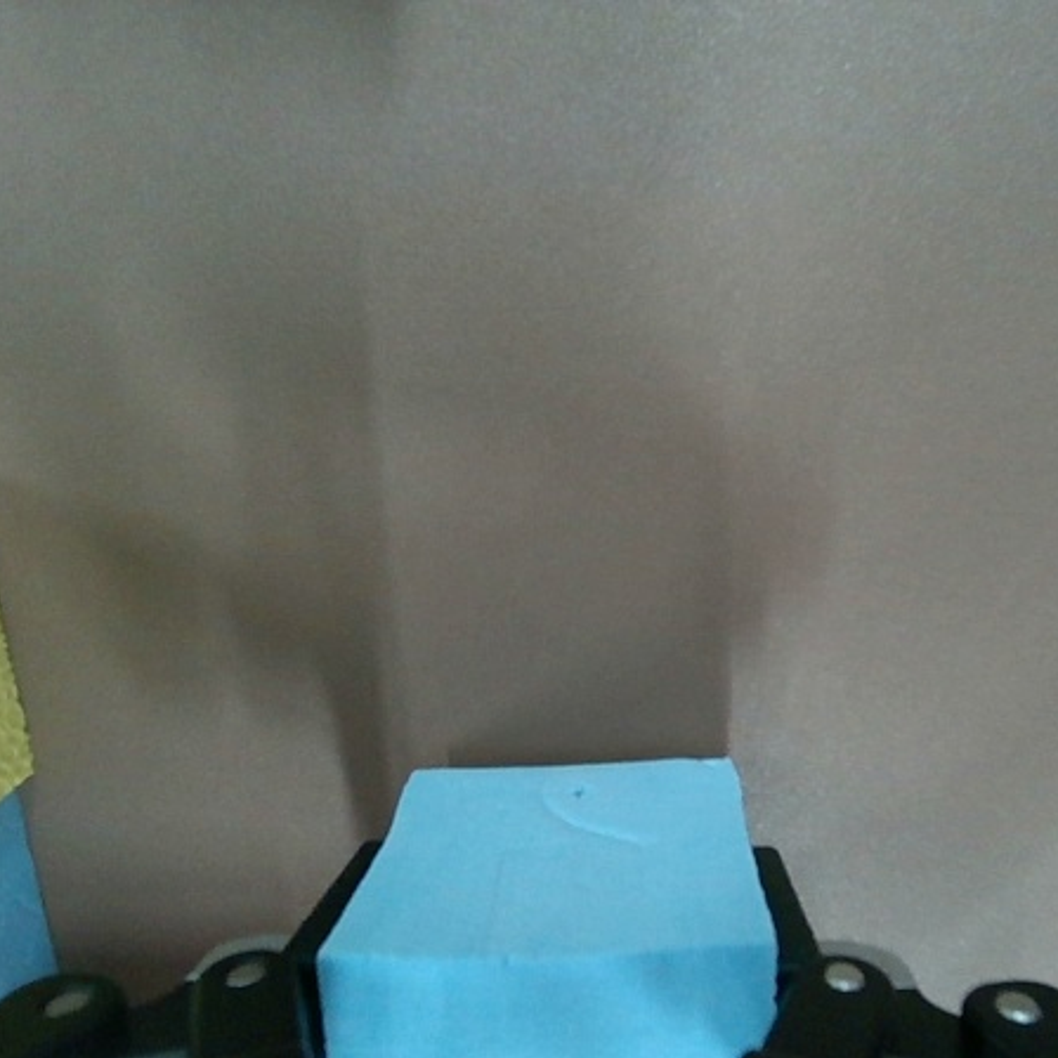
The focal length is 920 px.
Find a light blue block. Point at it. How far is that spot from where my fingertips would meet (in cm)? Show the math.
Where the fingertips would meet: pixel (568, 923), depth ≈ 16.4 cm
Light blue block: pixel (549, 962), depth ≈ 11.4 cm
Ahead = object depth - fingertip depth = 11.4 - 16.4 = -5.0 cm
Right of the fingertips ≈ 0.1 cm
Down from the fingertips ≈ -1.4 cm
Distance = √(ahead² + right² + down²) = √((-5.0)² + 0.1² + (-1.4)²) = 5.2 cm
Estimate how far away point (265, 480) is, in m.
0.158
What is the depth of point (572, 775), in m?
0.163
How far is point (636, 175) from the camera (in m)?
0.145
